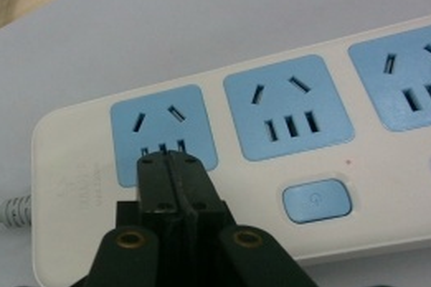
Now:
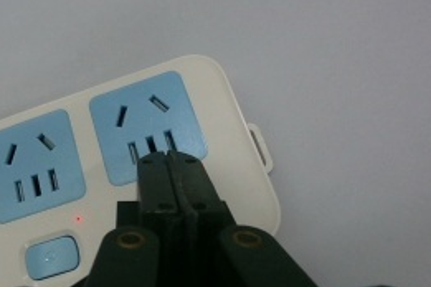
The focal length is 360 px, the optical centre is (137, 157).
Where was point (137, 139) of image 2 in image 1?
[414, 86]
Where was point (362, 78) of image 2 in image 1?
out of view
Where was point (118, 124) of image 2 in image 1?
[387, 71]
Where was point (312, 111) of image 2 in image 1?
out of view
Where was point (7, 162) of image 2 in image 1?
[253, 102]
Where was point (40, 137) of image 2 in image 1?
[291, 80]
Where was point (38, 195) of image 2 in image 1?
[295, 136]
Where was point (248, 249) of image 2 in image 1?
on the gripper
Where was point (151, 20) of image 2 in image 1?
out of view
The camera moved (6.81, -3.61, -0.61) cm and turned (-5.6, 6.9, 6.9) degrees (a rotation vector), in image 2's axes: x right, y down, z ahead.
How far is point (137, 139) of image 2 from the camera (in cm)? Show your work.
Match in image 1: (414, 86)
Lens distortion: small
Without the rotation = (414, 86) rotated by (5.6, -6.9, -6.9) degrees = (345, 27)
Parallax in x = 345 − 137 = 208 px
Pixels from centre = 345 − 137 = 208 px
Depth = (focal length × move right − pixels from centre × move ahead) ÷ parallax = (360 × 6.81 − 208 × (-0.61)) ÷ 208 = (2451.6 − (-126.88)) ÷ 208 = 2578.48 ÷ 208 = 12.4 cm
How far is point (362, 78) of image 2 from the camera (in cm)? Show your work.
Match in image 1: out of view, so can't triangulate
Depth ≈ 14.6 cm
